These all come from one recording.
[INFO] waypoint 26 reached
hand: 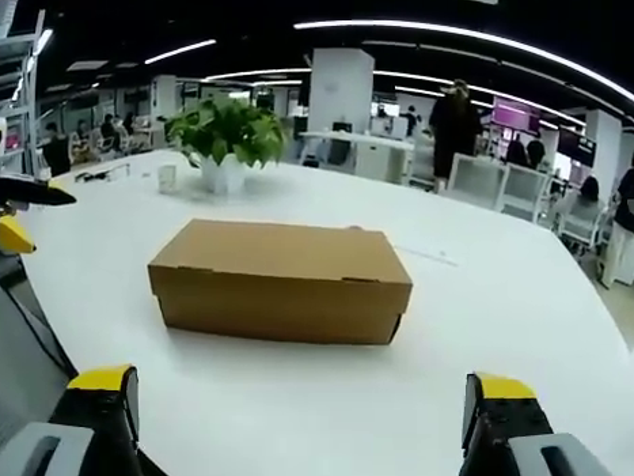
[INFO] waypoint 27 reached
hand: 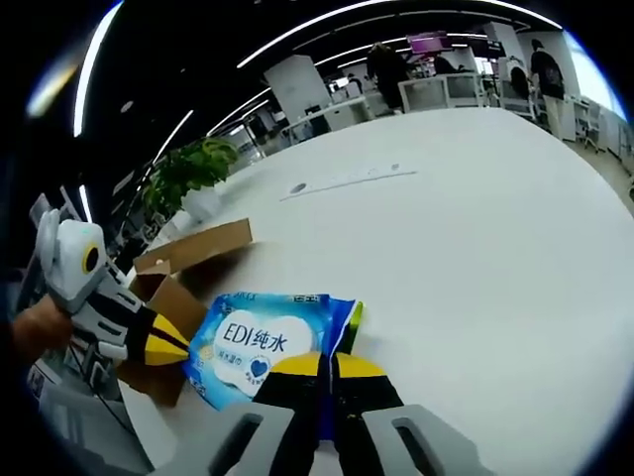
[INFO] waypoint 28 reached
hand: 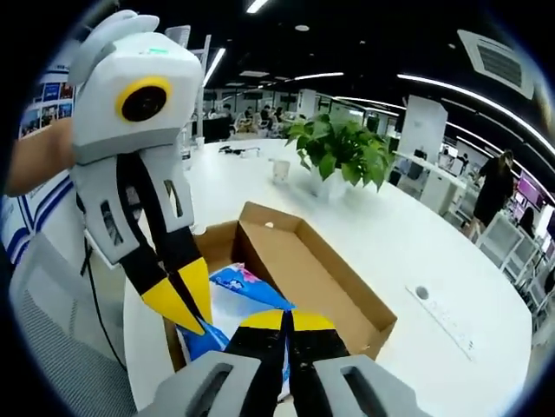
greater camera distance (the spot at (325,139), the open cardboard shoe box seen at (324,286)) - the spot at (325,139)
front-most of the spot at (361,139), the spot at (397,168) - the spot at (361,139)
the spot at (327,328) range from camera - 0.078 meters
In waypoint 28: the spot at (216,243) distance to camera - 0.329 meters
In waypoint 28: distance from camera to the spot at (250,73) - 4.260 meters
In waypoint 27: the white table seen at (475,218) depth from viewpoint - 0.188 meters
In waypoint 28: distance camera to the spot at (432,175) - 2.111 meters
